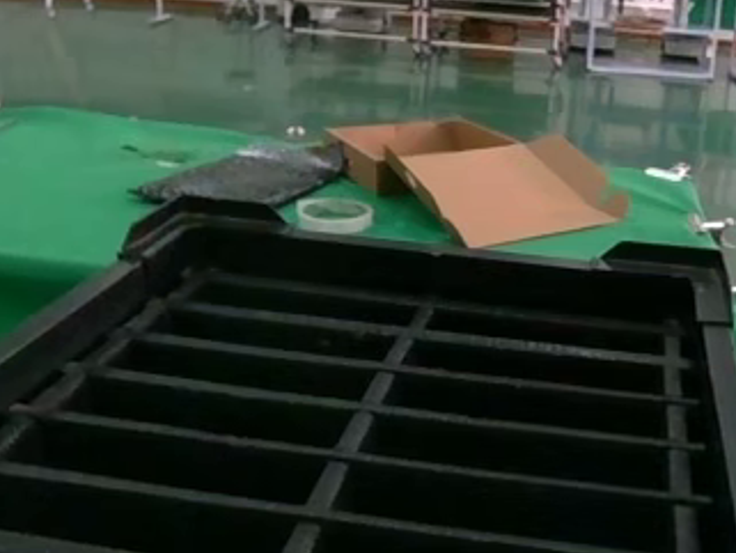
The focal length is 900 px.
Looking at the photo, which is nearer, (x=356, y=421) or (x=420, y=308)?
(x=356, y=421)

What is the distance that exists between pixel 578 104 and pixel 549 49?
1402mm

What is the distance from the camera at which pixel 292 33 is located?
6.784m

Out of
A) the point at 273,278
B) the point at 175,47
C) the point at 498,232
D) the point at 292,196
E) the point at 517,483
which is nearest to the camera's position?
the point at 517,483

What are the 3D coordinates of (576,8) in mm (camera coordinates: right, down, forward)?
(1527, -1977, 6370)

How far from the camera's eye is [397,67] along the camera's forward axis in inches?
230.95

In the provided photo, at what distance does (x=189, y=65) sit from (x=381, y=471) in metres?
5.471

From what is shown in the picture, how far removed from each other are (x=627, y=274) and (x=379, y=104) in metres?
4.422

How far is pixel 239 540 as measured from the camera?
351 millimetres

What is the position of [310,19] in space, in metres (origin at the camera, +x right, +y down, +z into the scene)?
(-0.428, -1.957, 6.866)

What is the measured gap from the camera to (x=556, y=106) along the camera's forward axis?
5.059m

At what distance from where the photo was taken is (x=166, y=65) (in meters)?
5.541

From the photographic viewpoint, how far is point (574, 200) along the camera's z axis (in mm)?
1163

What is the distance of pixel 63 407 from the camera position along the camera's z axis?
426 mm

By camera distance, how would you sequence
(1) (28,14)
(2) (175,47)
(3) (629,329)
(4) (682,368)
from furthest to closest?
(1) (28,14)
(2) (175,47)
(3) (629,329)
(4) (682,368)

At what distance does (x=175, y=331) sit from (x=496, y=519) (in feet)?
0.741

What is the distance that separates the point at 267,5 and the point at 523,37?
2.073 meters

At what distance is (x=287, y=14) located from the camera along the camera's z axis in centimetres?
683.7

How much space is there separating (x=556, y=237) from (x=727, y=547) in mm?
778

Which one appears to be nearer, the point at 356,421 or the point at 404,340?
the point at 356,421

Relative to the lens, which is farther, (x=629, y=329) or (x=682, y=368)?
(x=629, y=329)

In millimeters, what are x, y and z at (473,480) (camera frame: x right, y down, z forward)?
(43, 81, 364)

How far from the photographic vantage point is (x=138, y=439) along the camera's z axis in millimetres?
401
